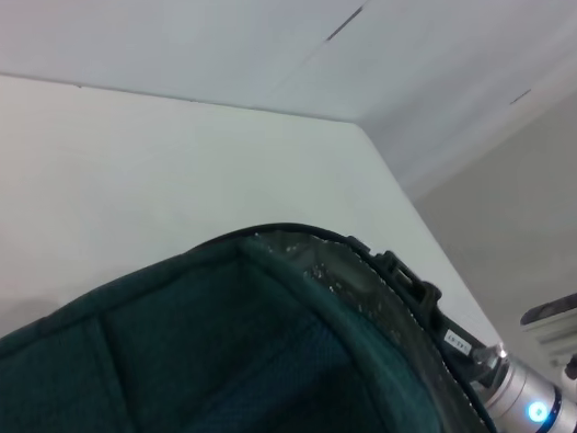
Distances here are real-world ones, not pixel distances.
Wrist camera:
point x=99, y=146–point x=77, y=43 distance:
0.072 m.
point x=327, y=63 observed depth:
0.684 m.
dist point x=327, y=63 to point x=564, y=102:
1.064 m.
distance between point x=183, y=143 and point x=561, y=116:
1.254 m.
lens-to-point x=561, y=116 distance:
1.576 m.
